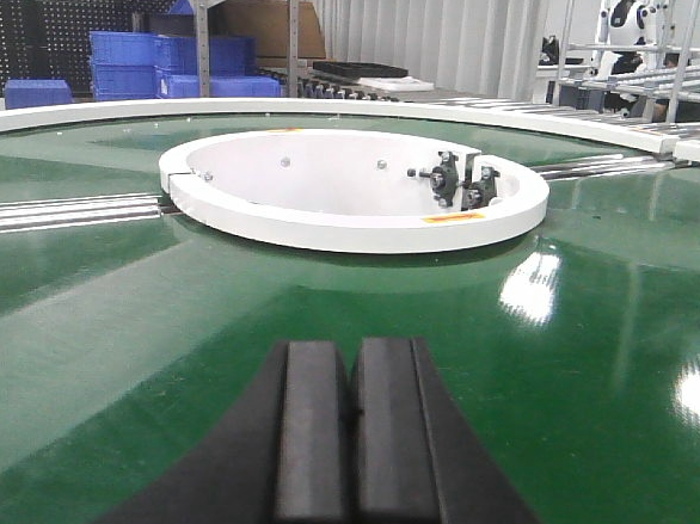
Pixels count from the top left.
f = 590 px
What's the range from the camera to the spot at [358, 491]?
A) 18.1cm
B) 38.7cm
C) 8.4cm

C

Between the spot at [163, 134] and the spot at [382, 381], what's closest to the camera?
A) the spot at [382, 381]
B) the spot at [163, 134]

A

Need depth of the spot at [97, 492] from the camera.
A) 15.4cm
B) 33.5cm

B

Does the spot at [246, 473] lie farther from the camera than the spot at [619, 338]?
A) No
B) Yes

A

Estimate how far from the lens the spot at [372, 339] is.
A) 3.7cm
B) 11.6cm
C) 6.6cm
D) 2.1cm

B

